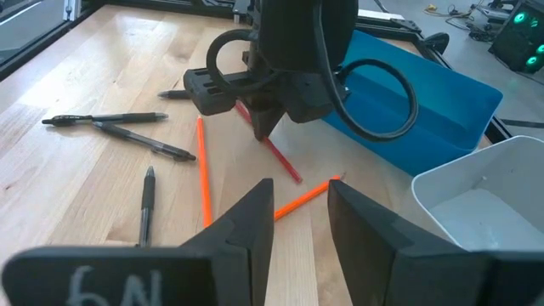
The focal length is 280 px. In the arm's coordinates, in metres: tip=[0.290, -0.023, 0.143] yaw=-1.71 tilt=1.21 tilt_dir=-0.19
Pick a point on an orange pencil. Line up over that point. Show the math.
Orange pencil: pixel (320, 189)
Where the gripper would land: below the image
Error right in the image ≈ 0.063 m
Error up in the image ≈ 0.134 m
Image right, in the arm's axes = (cos(yaw), sin(yaw)) = (cos(-1.71), sin(-1.71)) = (-0.139, -0.990)
Image up, in the arm's axes = (-sin(yaw), cos(yaw)) = (0.990, -0.139)
Move = error right × image right + error up × image up = 0.063 × (-0.139, -0.990) + 0.134 × (0.990, -0.139) = (0.124, -0.081) m
Target = tip + move = (0.290, -0.023) + (0.124, -0.081) = (0.414, -0.104) m
Distance to move = √(0.124² + (-0.081)²) = 0.148 m
Lined up already (within 0.02 m)? 0.148 ≥ 0.02, so no
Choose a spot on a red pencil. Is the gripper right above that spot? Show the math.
Red pencil: pixel (291, 169)
Where the gripper would land: below the image
Error right in the image ≈ 0.032 m
Error up in the image ≈ 0.161 m
Image right, in the arm's axes = (cos(yaw), sin(yaw)) = (cos(-1.71), sin(-1.71)) = (-0.139, -0.990)
Image up, in the arm's axes = (-sin(yaw), cos(yaw)) = (0.990, -0.139)
Move = error right × image right + error up × image up = 0.032 × (-0.139, -0.990) + 0.161 × (0.990, -0.139) = (0.155, -0.054) m
Target = tip + move = (0.290, -0.023) + (0.155, -0.054) = (0.445, -0.077) m
Distance to move = √(0.155² + (-0.054)²) = 0.164 m
Lined up (within 0.02 m)? 0.164 ≥ 0.02, so no
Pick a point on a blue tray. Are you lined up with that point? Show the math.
Blue tray: pixel (457, 100)
Where the gripper would land: below the image
Error right in the image ≈ 0.291 m
Error up in the image ≈ 0.299 m
Image right, in the arm's axes = (cos(yaw), sin(yaw)) = (cos(-1.71), sin(-1.71)) = (-0.139, -0.990)
Image up, in the arm's axes = (-sin(yaw), cos(yaw)) = (0.990, -0.139)
Move = error right × image right + error up × image up = 0.291 × (-0.139, -0.990) + 0.299 × (0.990, -0.139) = (0.256, -0.330) m
Target = tip + move = (0.290, -0.023) + (0.256, -0.330) = (0.546, -0.353) m
Distance to move = √(0.256² + (-0.330)²) = 0.418 m
Lined up (within 0.02 m)? 0.418 ≥ 0.02, so no
